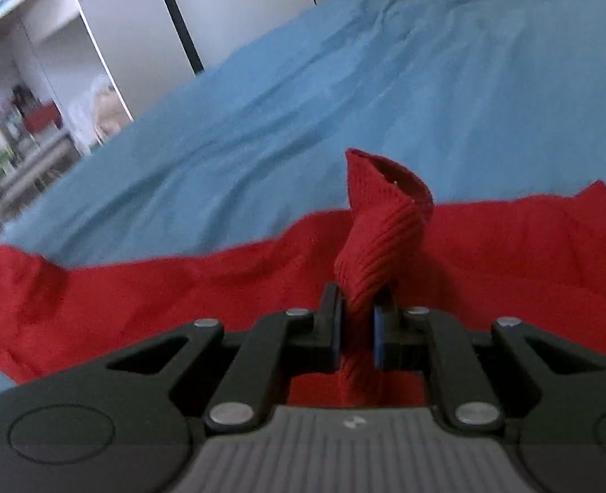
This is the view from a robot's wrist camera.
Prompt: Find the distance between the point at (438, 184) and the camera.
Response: 32.5 cm

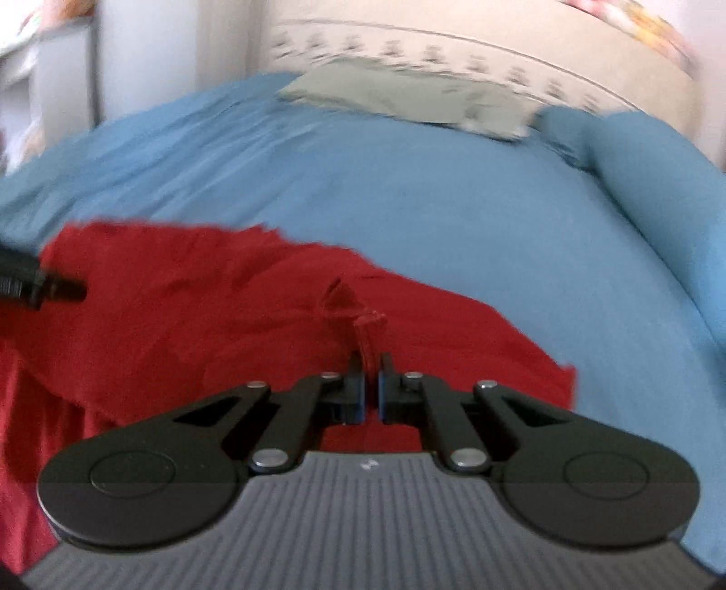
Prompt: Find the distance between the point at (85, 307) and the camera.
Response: 18.5 cm

